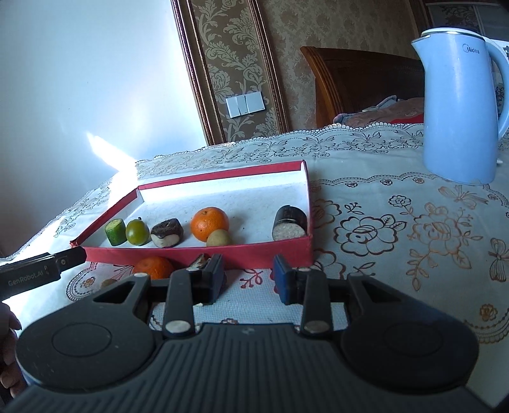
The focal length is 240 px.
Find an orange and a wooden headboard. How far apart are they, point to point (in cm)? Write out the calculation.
Orange: pixel (211, 218), depth ≈ 25.3 cm
Wooden headboard: pixel (352, 81), depth ≈ 115.2 cm
Gap across the image ≈ 96.7 cm
Depth gap = 115.2 - 25.3 = 89.9 cm
Straight-line distance = √(gap across the image² + depth gap²) = √(96.7² + 89.9²) = 132.0 cm
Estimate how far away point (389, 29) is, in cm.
135.8
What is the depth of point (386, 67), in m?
1.32
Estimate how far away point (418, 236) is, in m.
0.19
